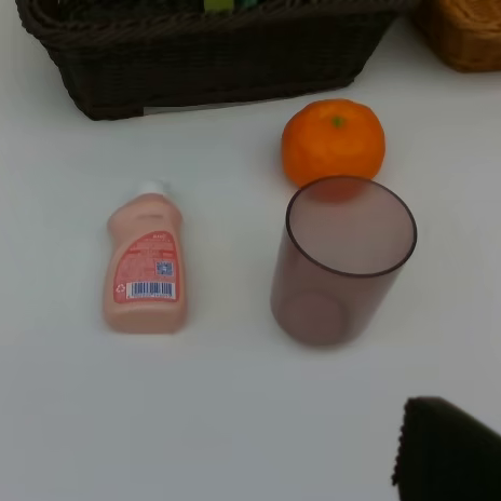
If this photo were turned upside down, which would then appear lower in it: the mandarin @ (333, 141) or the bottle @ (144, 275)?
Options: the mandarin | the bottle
the mandarin
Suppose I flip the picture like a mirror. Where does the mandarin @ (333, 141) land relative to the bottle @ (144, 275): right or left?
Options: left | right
left
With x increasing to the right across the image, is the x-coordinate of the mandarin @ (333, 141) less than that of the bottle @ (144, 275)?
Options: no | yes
no
